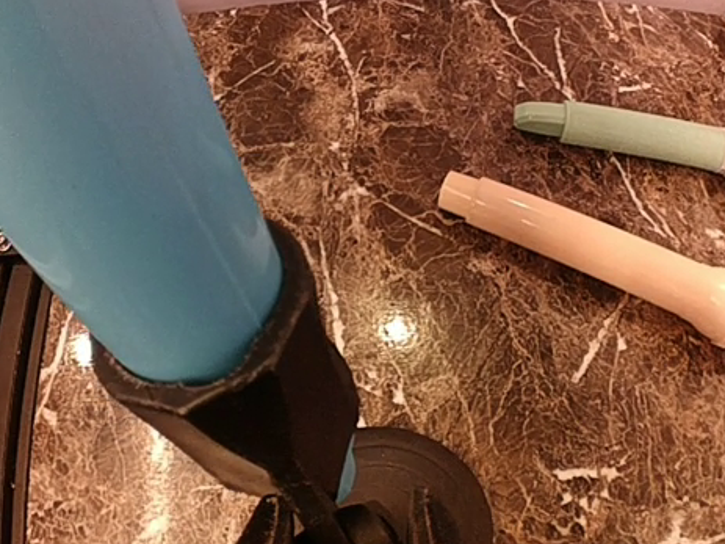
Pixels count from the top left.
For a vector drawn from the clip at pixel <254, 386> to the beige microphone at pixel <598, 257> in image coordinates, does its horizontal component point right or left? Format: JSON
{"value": "right"}
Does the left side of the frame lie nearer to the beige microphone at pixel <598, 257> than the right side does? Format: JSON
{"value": "no"}
